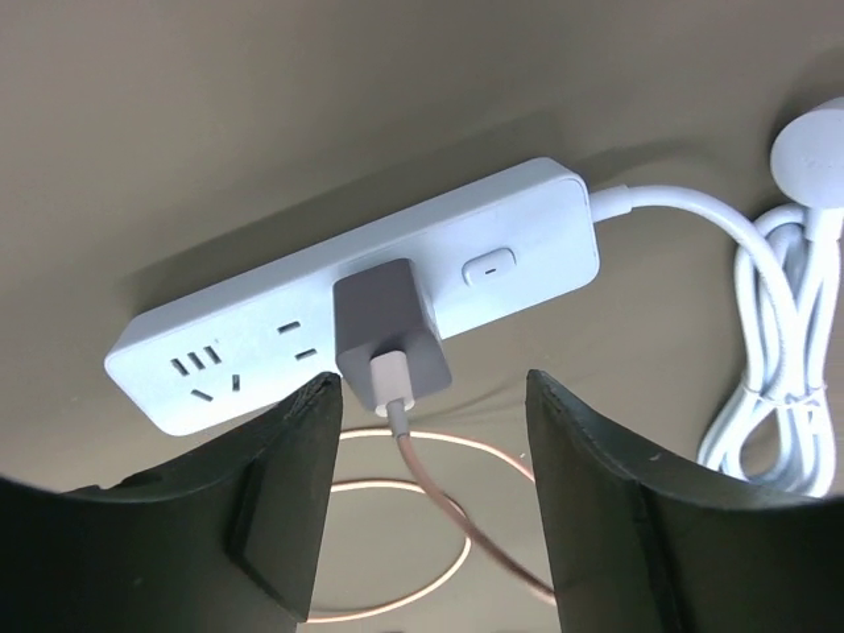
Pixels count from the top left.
How far apart are the fingertips and the power strip?

5.4 cm, roughly.

